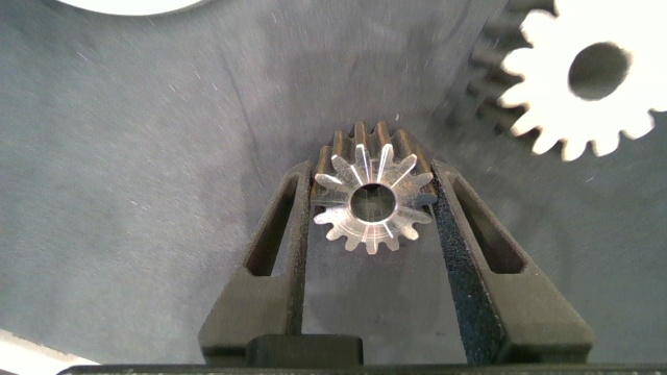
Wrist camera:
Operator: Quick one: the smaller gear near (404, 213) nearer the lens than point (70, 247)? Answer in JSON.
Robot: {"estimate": true}
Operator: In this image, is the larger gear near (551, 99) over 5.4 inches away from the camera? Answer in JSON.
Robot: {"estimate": false}
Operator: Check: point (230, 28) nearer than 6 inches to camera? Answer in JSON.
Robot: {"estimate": true}
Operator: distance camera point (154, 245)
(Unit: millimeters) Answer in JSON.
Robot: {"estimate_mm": 156}
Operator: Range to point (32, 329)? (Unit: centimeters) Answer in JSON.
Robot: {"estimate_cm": 18.4}
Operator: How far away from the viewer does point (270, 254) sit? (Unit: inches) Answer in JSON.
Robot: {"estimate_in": 3.5}
